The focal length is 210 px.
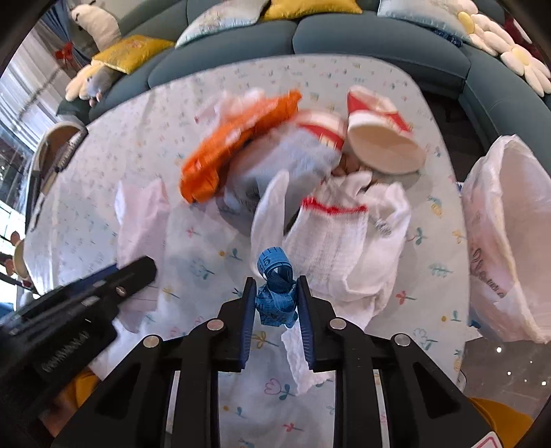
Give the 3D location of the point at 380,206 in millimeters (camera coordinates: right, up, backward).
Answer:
(69, 16, -130)

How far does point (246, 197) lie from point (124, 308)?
0.12 meters

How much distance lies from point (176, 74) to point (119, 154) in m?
0.66

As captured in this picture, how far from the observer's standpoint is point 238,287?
0.17 m

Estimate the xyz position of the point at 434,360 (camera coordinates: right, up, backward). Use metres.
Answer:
(0.123, -0.100, -0.108)

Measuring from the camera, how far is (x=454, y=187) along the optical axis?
154 millimetres

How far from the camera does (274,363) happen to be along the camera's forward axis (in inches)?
5.44

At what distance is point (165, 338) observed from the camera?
0.16 meters

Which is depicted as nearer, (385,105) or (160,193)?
(160,193)

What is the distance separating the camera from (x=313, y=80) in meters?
0.26

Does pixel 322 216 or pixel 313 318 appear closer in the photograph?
pixel 313 318

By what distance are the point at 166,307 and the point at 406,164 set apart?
258 millimetres

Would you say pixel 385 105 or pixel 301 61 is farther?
pixel 301 61

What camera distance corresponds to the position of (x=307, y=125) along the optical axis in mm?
159

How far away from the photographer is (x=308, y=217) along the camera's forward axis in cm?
12.3

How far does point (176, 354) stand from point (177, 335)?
0.12 m

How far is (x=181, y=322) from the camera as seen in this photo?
0.538 ft

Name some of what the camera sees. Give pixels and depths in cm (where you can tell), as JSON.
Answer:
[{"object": "white plastic bag", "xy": [506, 241]}, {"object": "orange plastic wrapper", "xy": [234, 137], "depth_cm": 14.2}, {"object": "red-and-white paper cup", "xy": [382, 137], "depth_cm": 14.2}]
